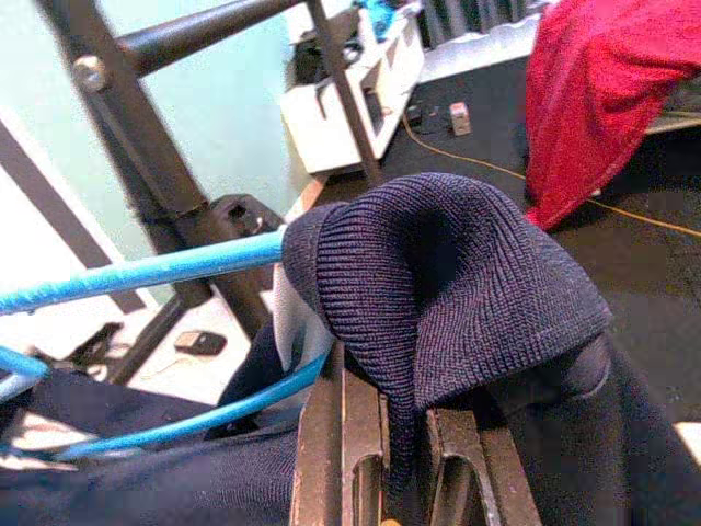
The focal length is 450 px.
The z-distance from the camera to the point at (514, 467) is 0.063 meters.
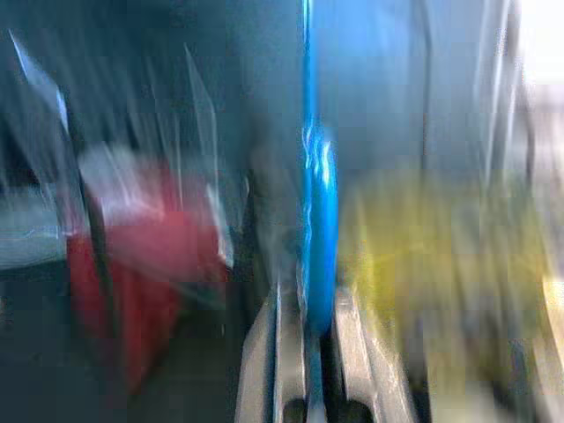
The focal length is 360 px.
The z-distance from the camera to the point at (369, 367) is 0.070 meters.
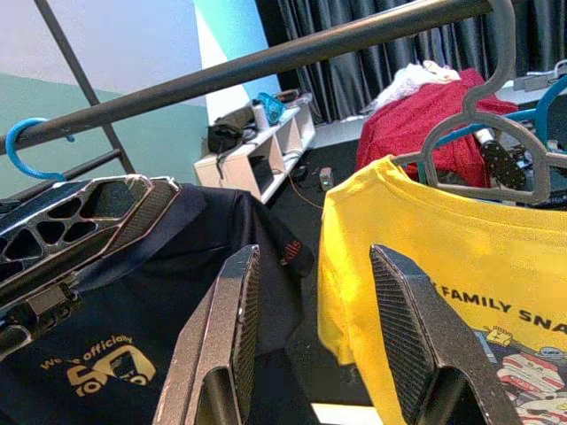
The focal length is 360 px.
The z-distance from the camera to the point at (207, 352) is 0.072 meters.
